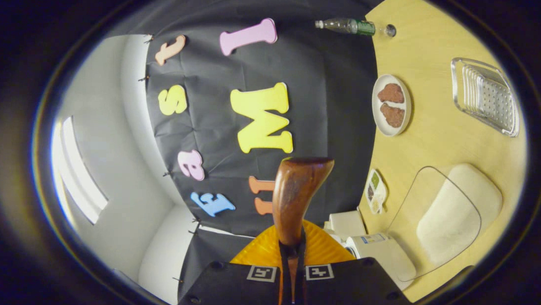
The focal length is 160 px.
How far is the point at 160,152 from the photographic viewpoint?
3.136 ft

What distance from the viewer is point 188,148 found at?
885 mm

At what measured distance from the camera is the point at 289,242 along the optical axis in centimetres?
8.9

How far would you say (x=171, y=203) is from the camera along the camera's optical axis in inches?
76.20

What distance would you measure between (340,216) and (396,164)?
1.301ft

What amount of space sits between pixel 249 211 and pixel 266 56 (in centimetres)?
96.8

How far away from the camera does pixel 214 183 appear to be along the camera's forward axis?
0.94 meters

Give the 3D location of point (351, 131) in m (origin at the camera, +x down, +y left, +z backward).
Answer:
(-0.101, -0.337, -0.598)

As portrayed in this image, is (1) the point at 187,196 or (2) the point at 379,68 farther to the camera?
(1) the point at 187,196

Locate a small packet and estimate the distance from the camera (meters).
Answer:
(376, 190), 0.499 meters

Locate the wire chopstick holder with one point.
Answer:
(486, 96)

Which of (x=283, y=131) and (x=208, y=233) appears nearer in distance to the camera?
(x=283, y=131)

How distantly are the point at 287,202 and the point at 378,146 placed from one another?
0.60 m

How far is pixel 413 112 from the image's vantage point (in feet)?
0.84

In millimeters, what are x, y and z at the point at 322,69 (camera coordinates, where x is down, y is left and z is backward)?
(-371, -193, -515)

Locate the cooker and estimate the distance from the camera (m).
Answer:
(382, 252), 0.229 m

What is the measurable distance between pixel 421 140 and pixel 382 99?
0.707ft

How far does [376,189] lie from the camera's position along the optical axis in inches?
19.47

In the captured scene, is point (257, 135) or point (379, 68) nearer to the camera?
point (379, 68)

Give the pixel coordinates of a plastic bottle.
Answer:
[355, 25]

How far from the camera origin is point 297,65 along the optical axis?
0.53 meters
